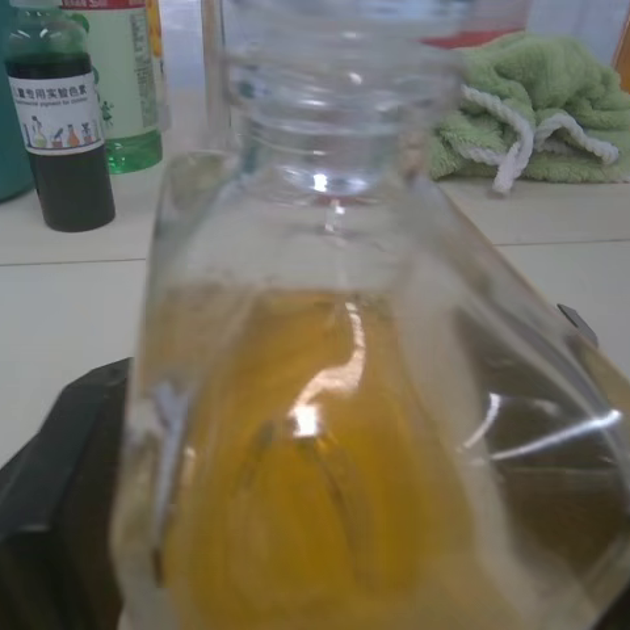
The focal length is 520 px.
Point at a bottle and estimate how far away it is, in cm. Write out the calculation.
Location: (49, 62)
Endpoints: (19, 121), (98, 105)
Size in the image = √((98 − 19)² + (121 − 105)²) = 81 px
Actual size ≈ 3.6 cm
Depth = focal length × actual size / size in the image = 520 × 3.6 / 81 = 23.1 cm
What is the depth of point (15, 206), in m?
0.292
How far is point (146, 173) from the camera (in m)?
0.346
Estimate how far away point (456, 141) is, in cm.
31.6
